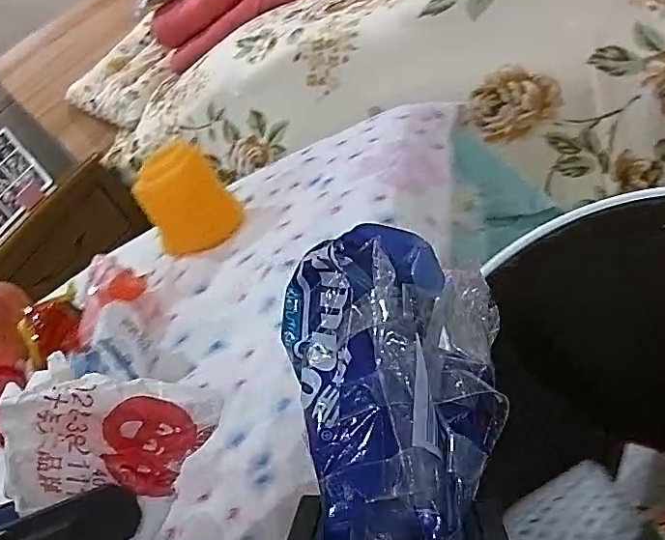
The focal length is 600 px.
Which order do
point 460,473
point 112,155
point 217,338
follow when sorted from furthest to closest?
point 112,155 > point 217,338 > point 460,473

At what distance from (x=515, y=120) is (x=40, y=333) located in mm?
695

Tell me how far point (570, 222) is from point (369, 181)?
13.2cm

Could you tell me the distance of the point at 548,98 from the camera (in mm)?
776

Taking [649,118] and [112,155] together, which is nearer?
[649,118]

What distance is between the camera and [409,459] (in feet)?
0.335

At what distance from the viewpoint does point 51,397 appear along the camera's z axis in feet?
0.563

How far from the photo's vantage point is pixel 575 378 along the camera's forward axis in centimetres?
29.0

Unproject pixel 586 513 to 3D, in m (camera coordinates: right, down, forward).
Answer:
(0.110, 0.104, 0.225)

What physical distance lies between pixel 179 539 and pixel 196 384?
8.9 centimetres

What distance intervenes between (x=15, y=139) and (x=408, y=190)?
1587 millimetres

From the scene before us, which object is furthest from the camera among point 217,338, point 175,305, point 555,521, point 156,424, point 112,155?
point 112,155

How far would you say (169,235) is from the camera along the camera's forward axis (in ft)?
1.406

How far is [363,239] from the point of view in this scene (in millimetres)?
140

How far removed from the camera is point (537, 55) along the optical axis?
2.498ft

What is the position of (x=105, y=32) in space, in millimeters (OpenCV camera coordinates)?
(-764, -814, 1789)

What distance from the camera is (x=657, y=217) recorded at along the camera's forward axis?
9.69 inches

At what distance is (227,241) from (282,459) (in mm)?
230

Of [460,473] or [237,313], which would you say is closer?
[460,473]

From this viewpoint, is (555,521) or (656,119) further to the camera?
(656,119)

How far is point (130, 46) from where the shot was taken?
1.759 m

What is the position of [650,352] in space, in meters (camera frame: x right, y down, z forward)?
(0.167, 0.039, 0.280)

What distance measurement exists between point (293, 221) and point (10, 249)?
126.9 centimetres
